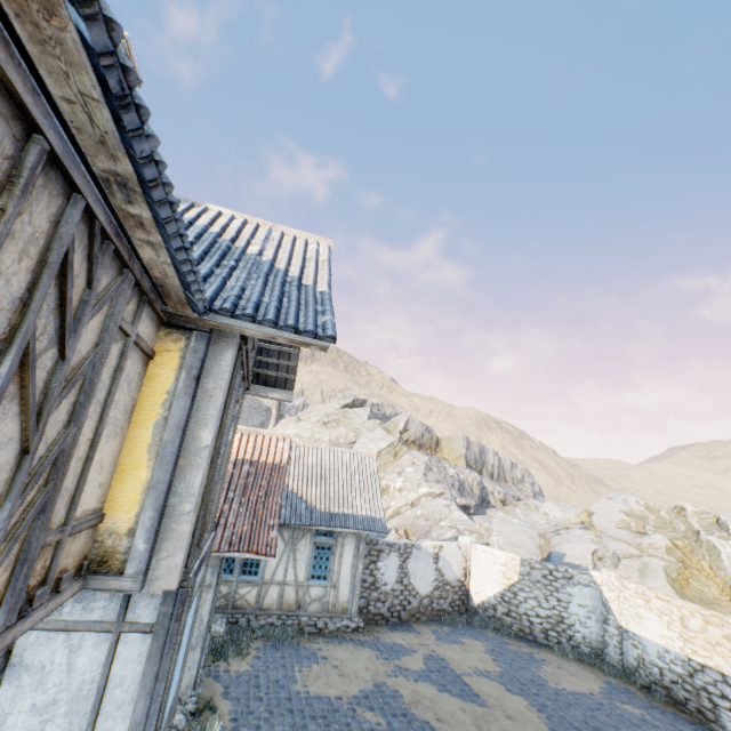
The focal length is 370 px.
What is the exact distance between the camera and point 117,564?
3.79m

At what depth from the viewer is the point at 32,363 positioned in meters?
2.16

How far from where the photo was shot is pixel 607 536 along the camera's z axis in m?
20.0

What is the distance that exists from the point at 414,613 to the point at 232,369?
1494 centimetres

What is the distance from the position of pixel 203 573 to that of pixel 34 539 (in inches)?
168

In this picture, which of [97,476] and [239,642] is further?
[239,642]

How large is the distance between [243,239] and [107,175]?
14.5 ft

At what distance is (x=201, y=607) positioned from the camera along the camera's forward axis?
839cm

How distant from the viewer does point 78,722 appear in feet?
12.6

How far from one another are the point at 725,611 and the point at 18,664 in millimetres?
20398

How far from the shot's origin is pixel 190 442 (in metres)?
4.33

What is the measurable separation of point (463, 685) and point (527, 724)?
1890 millimetres

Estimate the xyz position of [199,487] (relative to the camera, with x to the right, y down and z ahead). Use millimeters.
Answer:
(-1932, 1414, 4250)

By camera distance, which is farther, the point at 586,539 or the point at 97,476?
the point at 586,539

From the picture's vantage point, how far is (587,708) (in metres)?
10.3

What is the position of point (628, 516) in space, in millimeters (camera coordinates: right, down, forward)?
(15554, 8941, 21594)

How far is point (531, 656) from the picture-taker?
522 inches

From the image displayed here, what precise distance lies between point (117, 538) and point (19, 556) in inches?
56.4

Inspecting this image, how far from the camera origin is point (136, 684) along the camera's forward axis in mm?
4055

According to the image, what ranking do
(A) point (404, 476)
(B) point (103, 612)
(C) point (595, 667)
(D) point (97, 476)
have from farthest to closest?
(A) point (404, 476) > (C) point (595, 667) > (B) point (103, 612) > (D) point (97, 476)

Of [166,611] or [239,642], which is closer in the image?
[166,611]

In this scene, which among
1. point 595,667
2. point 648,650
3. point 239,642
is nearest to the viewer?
point 239,642

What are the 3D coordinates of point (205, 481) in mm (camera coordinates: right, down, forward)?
(-1979, 1430, 4508)
